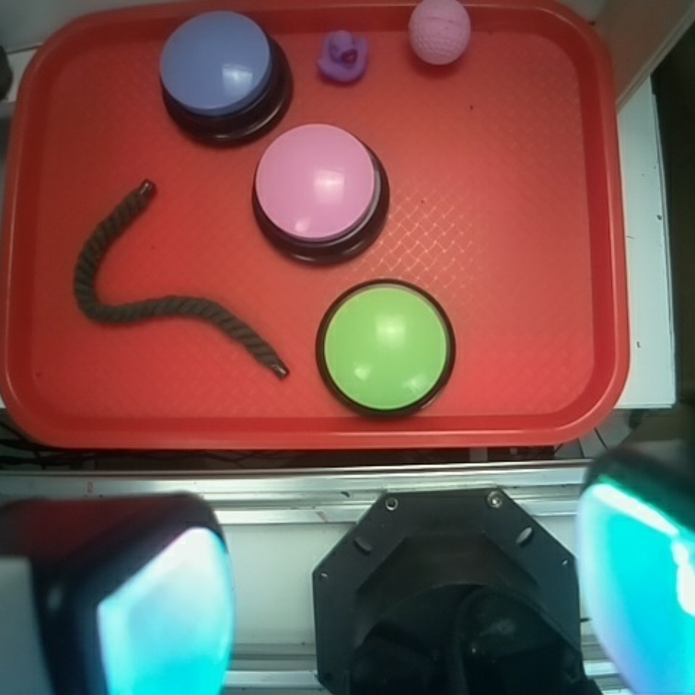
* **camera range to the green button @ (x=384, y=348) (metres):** 0.27
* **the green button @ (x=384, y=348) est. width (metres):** 0.08
